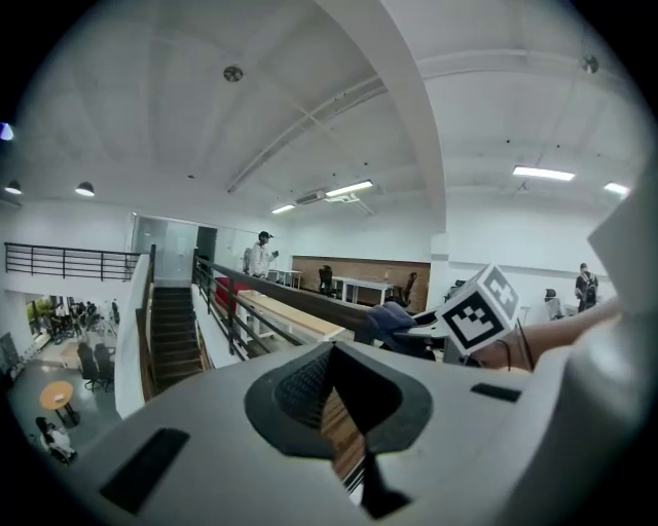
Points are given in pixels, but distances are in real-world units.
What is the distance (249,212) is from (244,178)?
1816 millimetres

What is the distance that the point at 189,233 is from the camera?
505.2 centimetres

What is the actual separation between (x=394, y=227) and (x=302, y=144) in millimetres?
3030

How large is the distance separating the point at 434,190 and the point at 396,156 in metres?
1.555

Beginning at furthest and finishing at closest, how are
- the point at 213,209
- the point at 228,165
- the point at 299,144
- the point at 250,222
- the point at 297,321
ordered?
the point at 250,222 > the point at 213,209 > the point at 228,165 > the point at 299,144 > the point at 297,321

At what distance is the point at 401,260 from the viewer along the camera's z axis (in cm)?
390.5

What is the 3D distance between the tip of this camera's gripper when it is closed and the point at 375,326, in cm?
21.0

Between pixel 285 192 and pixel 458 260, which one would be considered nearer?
pixel 458 260

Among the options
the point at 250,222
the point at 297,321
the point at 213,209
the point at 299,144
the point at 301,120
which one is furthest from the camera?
the point at 250,222

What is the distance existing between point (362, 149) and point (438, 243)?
2679 millimetres

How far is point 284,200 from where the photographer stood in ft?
17.672

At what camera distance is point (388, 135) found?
6.943ft

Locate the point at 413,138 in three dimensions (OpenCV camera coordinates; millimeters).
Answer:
(633, -978, 927)

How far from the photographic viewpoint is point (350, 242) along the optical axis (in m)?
4.880

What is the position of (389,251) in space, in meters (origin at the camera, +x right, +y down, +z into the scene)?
(1.566, -0.346, 4.117)

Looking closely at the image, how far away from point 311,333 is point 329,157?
11.133 feet

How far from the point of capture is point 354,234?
15.778 feet

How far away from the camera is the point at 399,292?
12.486 feet

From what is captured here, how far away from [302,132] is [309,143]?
0.359 m

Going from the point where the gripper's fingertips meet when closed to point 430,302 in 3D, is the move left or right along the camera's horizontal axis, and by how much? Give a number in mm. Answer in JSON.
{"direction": "right", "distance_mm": 2330}

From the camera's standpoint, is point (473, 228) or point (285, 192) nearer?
point (473, 228)

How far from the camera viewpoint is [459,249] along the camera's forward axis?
2.969 metres

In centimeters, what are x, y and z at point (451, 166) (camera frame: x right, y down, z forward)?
(240.2, -195.1, 235.7)

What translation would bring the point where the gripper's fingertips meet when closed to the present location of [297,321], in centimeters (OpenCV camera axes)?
(-24.5, 34.2, 90.9)

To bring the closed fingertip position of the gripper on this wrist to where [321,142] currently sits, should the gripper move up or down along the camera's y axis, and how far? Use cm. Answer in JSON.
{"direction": "up", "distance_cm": 237.6}

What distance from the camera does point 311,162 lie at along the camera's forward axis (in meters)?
3.177

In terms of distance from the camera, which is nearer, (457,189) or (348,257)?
(457,189)
